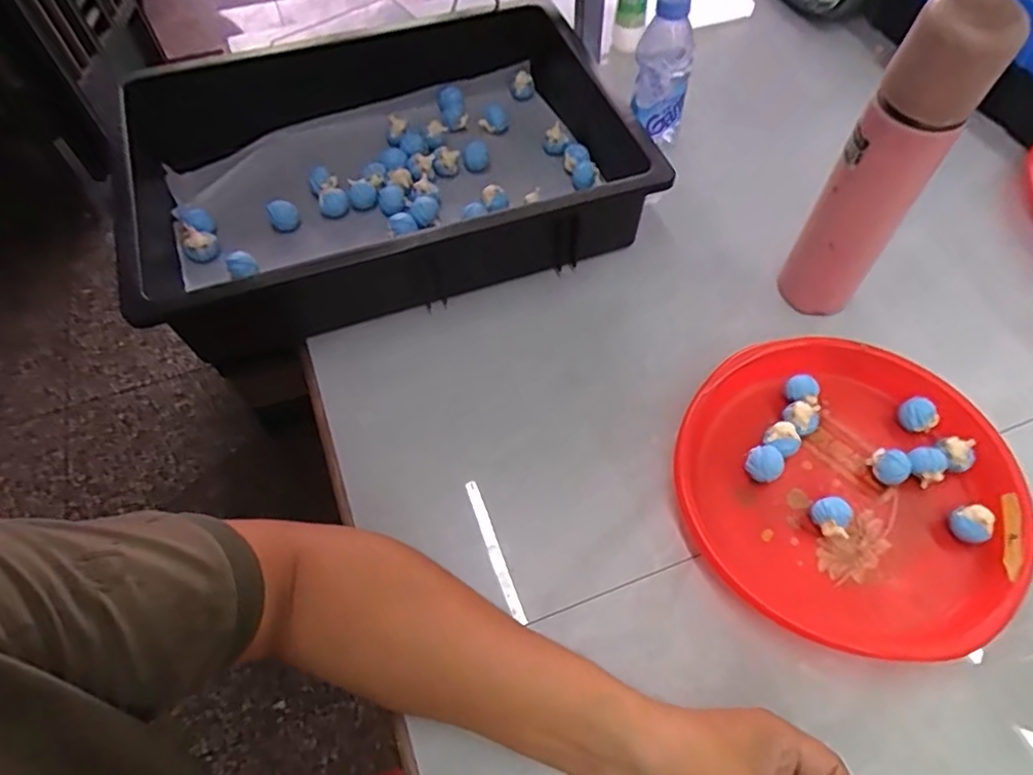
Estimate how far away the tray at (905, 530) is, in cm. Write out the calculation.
Edge pixels: (674, 498), (1032, 498)
Physical size ≈ 27.7 cm
Size in pixels = 1032 - 674 = 358 px
Focal length ≈ 620 px
Depth = focal length * physical size / size in pixels = 620 * 27.7 / 358 = 48.0 cm
